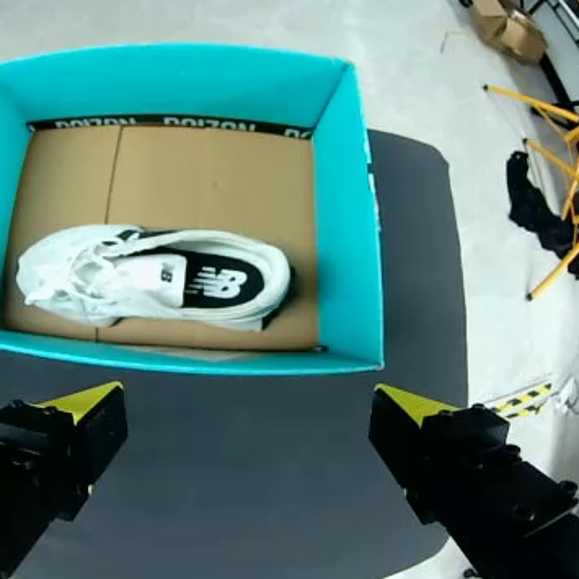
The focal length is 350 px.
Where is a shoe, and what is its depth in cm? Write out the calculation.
Position in the image: (97, 274)
Edge pixels: (152, 317), (154, 232)
Span in the image = sqrt((154 - 152)**2 + (317 - 232)**2) = 85 px
Actual span ~ 7.8 cm
Depth = focal length * actual span / span in the image = 350 * 7.8 / 85 = 32.1 cm
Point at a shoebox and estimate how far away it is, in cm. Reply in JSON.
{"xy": [242, 141], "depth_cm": 41.7}
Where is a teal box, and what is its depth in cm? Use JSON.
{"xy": [297, 95], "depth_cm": 34.5}
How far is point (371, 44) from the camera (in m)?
1.455
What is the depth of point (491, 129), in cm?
147.4
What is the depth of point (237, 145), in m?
0.416
